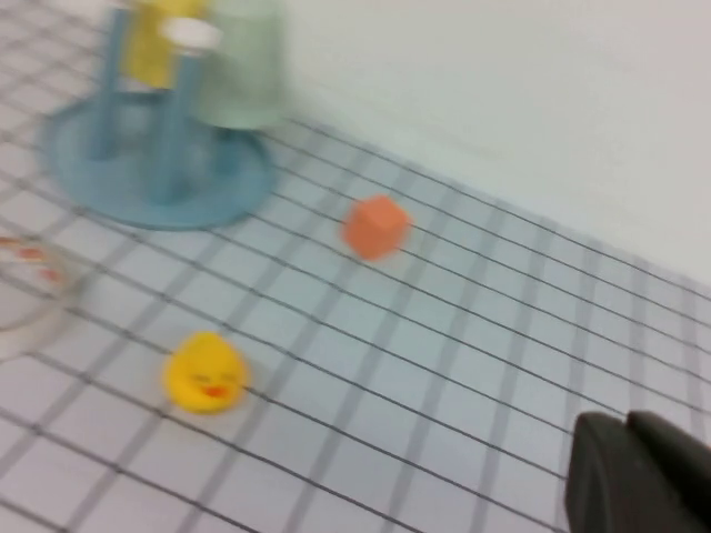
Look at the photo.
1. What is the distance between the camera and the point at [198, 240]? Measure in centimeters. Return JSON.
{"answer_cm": 49.2}
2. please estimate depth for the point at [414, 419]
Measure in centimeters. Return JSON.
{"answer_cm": 42.9}
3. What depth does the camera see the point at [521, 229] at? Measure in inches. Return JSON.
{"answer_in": 24.8}
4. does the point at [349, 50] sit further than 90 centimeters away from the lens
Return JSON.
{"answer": false}
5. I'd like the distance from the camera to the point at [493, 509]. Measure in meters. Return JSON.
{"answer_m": 0.396}
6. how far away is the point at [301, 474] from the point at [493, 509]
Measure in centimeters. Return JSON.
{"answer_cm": 11.6}
